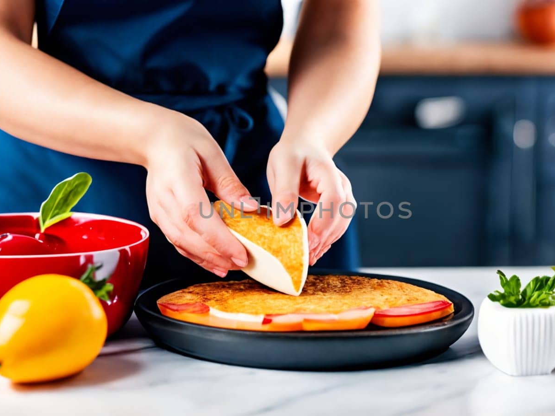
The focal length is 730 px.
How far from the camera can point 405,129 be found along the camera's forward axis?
9.31 feet

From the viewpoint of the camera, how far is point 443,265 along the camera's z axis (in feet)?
9.59

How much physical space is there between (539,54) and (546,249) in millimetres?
784

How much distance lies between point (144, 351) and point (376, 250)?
220 cm

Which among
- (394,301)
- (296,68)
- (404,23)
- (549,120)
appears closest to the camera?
(394,301)

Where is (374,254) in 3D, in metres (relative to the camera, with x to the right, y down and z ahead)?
(0.39, 0.19, 2.92)

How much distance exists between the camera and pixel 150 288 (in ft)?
2.91

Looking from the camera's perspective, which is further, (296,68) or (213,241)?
(296,68)

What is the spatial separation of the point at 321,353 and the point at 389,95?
2233 mm

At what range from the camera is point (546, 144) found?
284 cm

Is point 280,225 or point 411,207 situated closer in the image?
point 280,225

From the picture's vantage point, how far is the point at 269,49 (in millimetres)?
1242

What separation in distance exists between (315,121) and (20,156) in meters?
0.50

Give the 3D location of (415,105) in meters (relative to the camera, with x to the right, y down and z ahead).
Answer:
(0.54, -0.40, 2.82)

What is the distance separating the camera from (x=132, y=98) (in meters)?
0.90

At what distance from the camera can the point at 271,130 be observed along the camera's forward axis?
3.94 feet

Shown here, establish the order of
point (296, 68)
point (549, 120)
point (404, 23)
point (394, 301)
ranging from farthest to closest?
point (404, 23) > point (549, 120) > point (296, 68) > point (394, 301)

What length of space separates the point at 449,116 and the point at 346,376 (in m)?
2.26

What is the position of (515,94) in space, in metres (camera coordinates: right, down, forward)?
(0.93, -0.44, 2.81)

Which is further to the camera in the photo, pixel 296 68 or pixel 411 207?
pixel 411 207

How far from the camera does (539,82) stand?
9.22ft

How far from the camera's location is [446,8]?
11.6ft

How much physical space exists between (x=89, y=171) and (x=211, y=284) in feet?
1.12
